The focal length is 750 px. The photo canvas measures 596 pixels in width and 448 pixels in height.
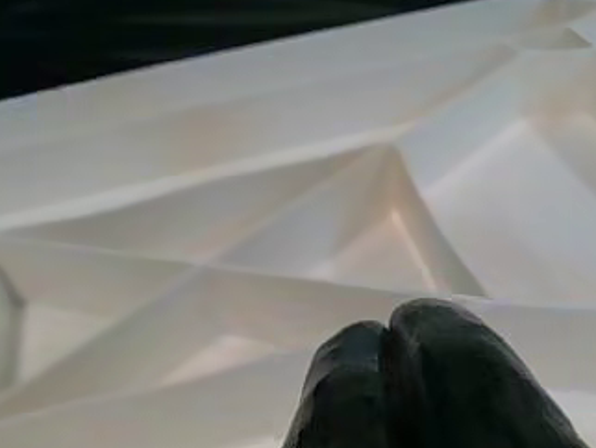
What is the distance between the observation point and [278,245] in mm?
261

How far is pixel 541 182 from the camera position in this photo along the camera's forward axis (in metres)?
0.289

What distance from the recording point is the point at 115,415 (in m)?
0.194

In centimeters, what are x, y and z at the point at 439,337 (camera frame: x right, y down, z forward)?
(1.5, 1.2, 8.0)

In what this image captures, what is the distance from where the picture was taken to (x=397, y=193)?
29.0cm

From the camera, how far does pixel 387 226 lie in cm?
28.5

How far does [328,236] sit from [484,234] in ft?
0.184

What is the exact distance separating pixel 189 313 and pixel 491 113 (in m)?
0.162

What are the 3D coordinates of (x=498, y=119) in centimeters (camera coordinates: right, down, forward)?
(8.6, -4.5, 32.0)

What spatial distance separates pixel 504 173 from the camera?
0.299 metres

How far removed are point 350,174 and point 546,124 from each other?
10.2 cm

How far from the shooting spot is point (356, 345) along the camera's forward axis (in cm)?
8.8

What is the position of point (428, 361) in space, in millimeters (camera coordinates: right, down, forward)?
(13, 14, 75)

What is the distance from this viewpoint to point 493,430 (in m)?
0.064

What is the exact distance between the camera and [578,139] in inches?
12.34

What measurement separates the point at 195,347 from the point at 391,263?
76 millimetres

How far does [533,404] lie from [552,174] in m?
0.238
